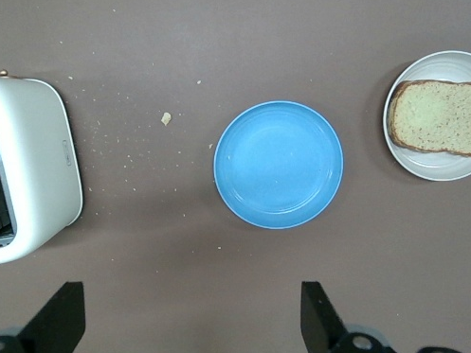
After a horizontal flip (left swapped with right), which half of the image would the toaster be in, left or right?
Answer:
right
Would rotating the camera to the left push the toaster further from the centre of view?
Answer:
no
